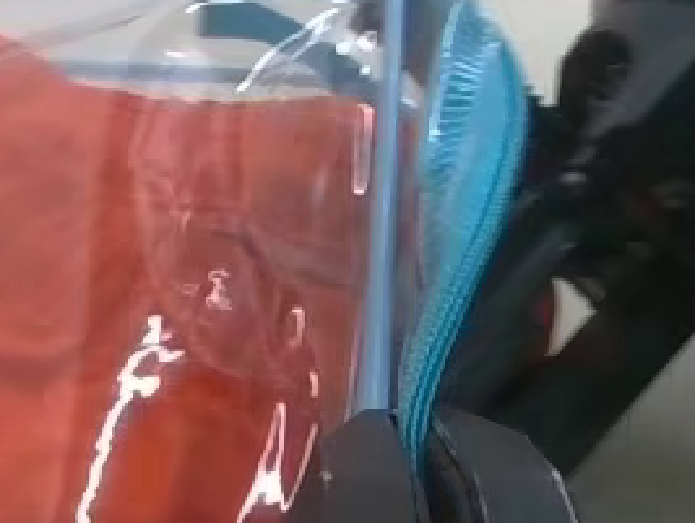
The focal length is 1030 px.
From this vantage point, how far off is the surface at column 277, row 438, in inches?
Depth: 5.0 inches.
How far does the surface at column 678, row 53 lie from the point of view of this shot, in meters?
0.133 meters.
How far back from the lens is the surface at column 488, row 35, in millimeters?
The camera is 143 millimeters from the surface at column 488, row 35.
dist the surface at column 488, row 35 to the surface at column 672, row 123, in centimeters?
Close to 2.7 centimeters.
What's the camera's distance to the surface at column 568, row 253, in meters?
About 0.155 meters from the camera.
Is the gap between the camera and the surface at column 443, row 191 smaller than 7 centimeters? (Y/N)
N
